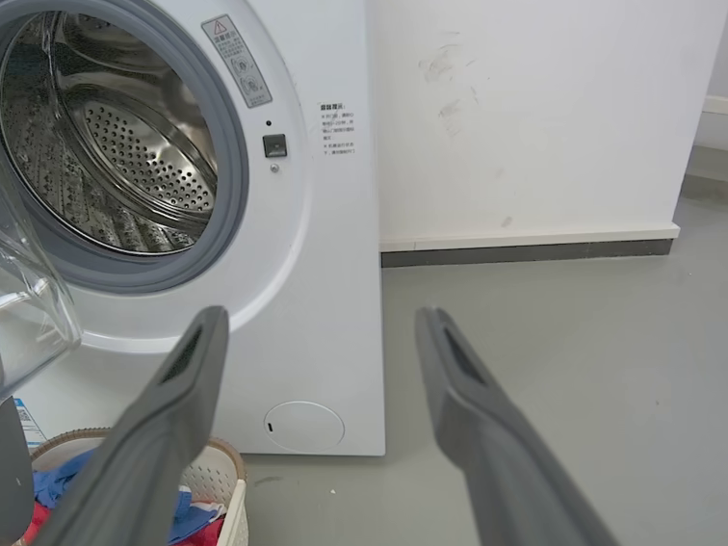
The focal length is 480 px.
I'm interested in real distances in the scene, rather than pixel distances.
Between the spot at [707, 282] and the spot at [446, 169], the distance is 23.8 inches.
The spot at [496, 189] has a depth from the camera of 43.3 inches.
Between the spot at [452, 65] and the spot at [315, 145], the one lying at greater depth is the spot at [452, 65].
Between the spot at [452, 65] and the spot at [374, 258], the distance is 24.8 inches.
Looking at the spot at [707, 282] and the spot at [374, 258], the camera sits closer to the spot at [374, 258].
